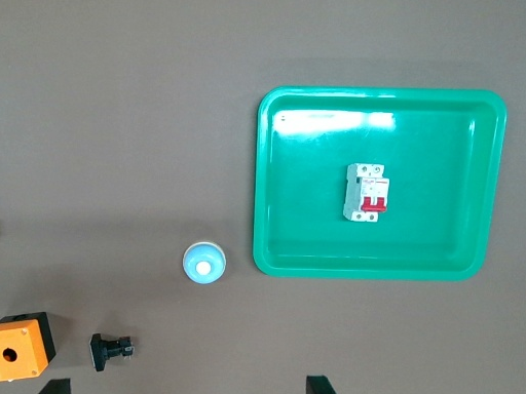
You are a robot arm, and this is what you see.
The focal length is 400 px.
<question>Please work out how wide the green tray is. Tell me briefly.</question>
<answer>About 334 mm, judging by the image.</answer>
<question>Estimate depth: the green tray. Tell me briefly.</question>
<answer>Roughly 579 mm from the viewpoint.</answer>
